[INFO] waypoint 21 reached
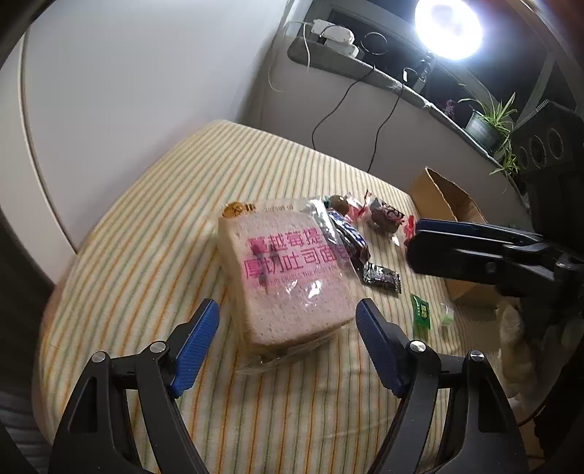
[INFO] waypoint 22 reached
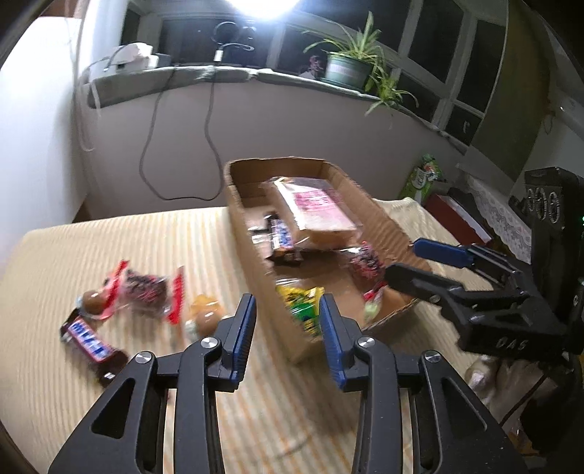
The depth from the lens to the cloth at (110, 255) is 20.5 cm.
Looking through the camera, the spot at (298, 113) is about 53.6 cm away.
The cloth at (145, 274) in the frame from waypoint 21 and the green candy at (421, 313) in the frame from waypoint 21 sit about 25.6 cm from each other.
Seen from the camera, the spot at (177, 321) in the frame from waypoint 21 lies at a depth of 12.9 cm.
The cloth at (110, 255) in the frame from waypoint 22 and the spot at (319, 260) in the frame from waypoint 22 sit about 25.7 cm from each other.
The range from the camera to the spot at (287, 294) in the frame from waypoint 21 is 13.4 cm.
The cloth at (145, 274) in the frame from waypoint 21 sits 14.0 cm from the camera.
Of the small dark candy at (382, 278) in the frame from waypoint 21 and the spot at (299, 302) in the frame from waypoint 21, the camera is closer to the spot at (299, 302) in the frame from waypoint 21.
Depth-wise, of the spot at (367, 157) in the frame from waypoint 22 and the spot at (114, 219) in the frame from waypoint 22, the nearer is the spot at (114, 219) in the frame from waypoint 22.
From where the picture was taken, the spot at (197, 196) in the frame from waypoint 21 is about 20.5 cm away.
